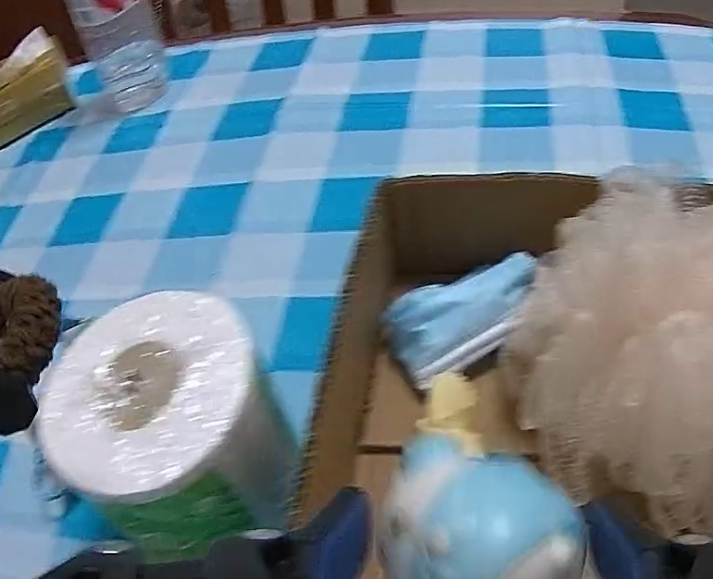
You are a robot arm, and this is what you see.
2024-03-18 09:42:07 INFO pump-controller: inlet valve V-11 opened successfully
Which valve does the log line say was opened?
The log line says valve V-11 was opened.
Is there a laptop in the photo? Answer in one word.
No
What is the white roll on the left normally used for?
A paper roll like this is normally used for wiping or cleaning things.
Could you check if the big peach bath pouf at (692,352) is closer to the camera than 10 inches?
Yes.
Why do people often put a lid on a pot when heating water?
A lid keeps the heat in, so the water boils sooner.
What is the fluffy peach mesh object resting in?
The fluffy peach mesh object is resting in an open cardboard box.
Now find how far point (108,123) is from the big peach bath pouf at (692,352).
About 22 inches.
